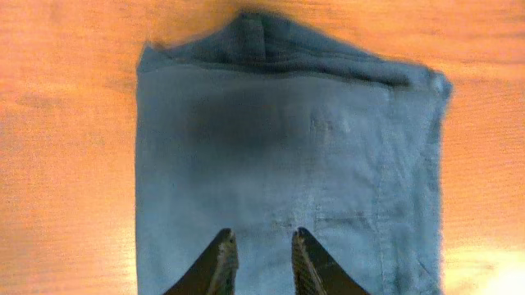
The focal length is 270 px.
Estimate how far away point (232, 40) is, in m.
0.23
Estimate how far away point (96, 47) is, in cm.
21.1
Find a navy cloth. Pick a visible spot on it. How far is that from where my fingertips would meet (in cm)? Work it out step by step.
Where the fingertips would meet: at (261, 242), depth ≈ 9.5 cm
Navy cloth: at (289, 125), depth ≈ 23.0 cm
Ahead = object depth - fingertip depth = 23.0 - 9.5 = 13.5 cm
Right of the fingertips ≈ 2.2 cm
Down from the fingertips ≈ -5.3 cm
Distance = √(ahead² + right² + down²) = √(13.5² + 2.2² + (-5.3)²) = 14.7 cm
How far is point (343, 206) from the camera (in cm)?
23.5
